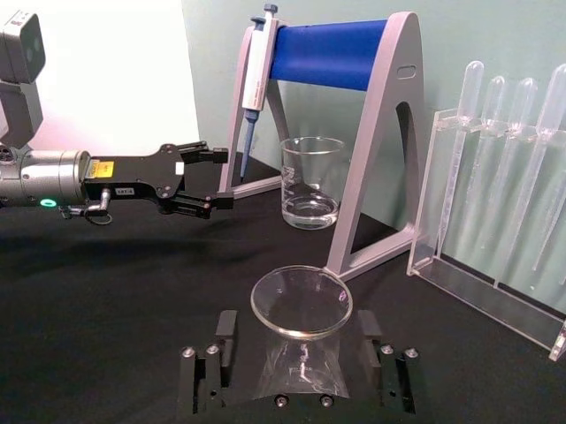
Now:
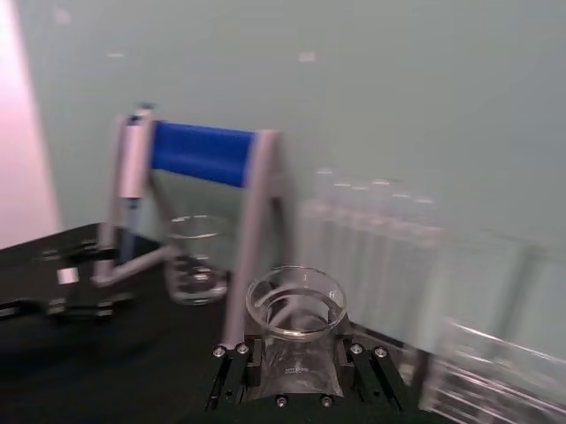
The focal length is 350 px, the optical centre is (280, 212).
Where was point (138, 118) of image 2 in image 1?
[262, 22]
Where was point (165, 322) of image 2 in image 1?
[272, 239]
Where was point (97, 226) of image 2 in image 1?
[229, 152]
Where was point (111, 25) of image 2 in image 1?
out of view
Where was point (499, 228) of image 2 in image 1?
out of view
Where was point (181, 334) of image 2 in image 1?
[285, 251]
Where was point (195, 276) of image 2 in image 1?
[307, 199]
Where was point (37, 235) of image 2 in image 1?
hidden
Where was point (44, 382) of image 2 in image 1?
[161, 267]
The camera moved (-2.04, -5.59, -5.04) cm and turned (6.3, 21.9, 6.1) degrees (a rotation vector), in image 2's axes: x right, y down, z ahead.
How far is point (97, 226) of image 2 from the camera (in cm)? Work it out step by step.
In image 1: (229, 152)
Lens distortion: small
Corrected for the turn = (229, 152) rotated by (-6.3, -21.9, -6.1) degrees = (73, 200)
Disparity in y = 200 - 226 = -26 px
Pixels from centre = 200 - 212 = -12 px
Depth = (focal length * move down - pixels from centre * move ahead) / disparity = (350 * (-5.59) - (-12) * (-5.04)) / (-26) = (-1956.5 - 60.48) / (-26) = -2016.98 / (-26) = 77.6 cm
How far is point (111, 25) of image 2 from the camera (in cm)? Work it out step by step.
In image 1: out of view, so can't triangulate
Depth by eye: about 63.4 cm
